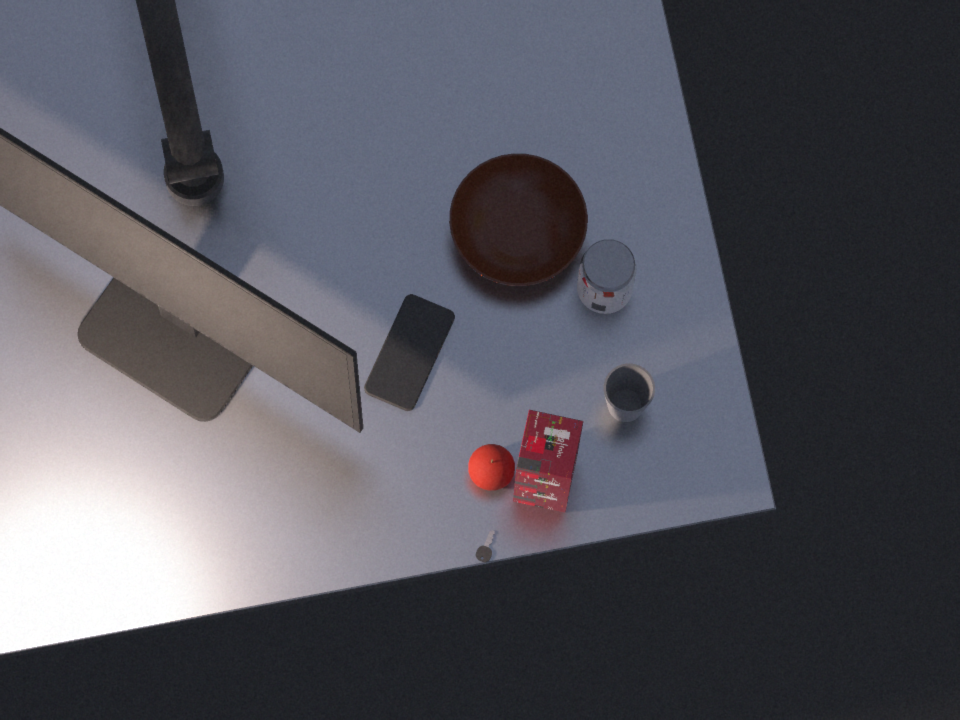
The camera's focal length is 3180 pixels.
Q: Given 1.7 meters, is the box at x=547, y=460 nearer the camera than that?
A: Nope.
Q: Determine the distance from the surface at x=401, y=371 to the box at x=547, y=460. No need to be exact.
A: 0.3 meters.
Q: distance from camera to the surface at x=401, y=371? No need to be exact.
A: 4.1 meters.
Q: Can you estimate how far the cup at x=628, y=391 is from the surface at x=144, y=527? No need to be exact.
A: 0.7 meters.
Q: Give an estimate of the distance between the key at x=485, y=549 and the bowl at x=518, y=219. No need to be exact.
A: 0.4 meters.
